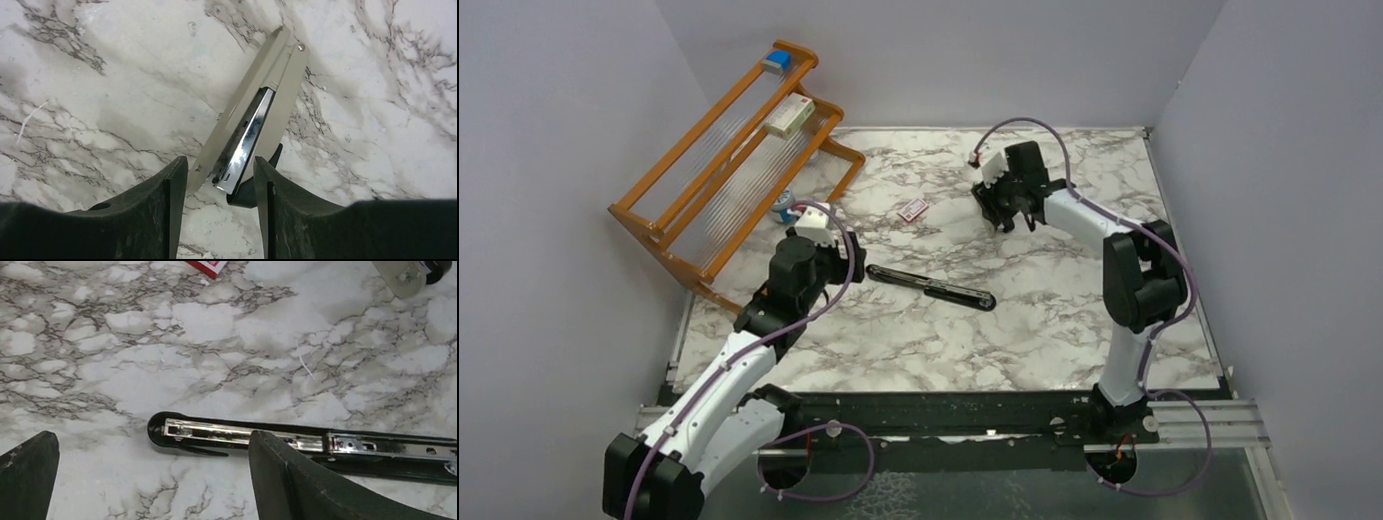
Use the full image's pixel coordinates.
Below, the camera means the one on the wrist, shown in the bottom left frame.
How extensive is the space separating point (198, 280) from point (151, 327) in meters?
0.069

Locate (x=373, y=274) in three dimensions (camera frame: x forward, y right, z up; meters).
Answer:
(0.438, 0.148, 0.120)

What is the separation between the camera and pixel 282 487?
11.1cm

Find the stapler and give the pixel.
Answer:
[353,443]

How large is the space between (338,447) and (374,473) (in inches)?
1.99

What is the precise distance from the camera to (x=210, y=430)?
0.301 metres

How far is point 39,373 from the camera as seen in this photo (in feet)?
0.994

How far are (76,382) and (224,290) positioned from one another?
161 millimetres

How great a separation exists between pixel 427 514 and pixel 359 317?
0.355 metres

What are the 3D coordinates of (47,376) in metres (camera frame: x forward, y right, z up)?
(0.304, -0.144, 0.011)

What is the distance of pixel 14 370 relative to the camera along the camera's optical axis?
0.978 feet

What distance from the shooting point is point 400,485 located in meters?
0.364

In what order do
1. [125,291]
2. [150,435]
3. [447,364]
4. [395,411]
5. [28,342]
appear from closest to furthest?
[150,435] → [28,342] → [125,291] → [395,411] → [447,364]

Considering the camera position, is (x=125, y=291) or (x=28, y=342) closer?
(x=28, y=342)

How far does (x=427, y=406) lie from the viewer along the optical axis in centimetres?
40.1

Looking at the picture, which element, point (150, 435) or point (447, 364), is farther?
point (447, 364)

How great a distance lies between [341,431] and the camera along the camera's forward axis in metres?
0.333

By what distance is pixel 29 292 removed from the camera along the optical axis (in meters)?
0.323
